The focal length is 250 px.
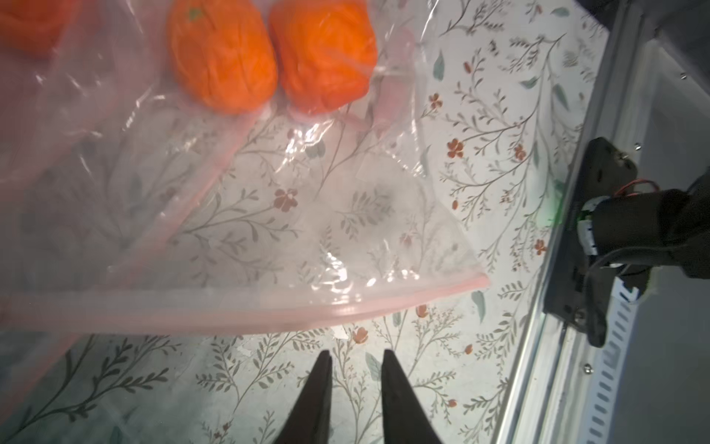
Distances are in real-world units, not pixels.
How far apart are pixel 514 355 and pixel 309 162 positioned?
0.823 ft

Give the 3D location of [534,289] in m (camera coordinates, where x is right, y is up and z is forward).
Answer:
(0.178, -0.064, 0.248)

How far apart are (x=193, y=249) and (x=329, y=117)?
13.8cm

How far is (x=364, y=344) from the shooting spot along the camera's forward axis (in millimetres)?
198

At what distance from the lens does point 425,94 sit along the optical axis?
0.235 m

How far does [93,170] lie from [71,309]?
0.270 feet

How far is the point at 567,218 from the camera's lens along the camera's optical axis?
268mm

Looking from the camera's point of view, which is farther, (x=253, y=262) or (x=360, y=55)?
(x=253, y=262)

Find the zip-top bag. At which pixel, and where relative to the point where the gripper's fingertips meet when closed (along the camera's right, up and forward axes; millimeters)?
(269,230), offset (-64, 44, 92)

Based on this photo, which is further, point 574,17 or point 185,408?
point 574,17

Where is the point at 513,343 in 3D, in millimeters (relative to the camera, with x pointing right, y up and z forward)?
(150, -108, 236)

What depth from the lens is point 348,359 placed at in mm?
194

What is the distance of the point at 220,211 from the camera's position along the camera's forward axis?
17.9cm

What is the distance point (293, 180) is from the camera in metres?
0.195

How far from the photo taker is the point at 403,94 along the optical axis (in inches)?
9.02

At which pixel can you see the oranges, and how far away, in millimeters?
(223, 58), 136 millimeters

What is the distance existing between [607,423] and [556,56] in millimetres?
374

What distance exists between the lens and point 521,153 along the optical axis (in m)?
0.260

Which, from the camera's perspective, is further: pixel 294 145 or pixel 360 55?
pixel 294 145
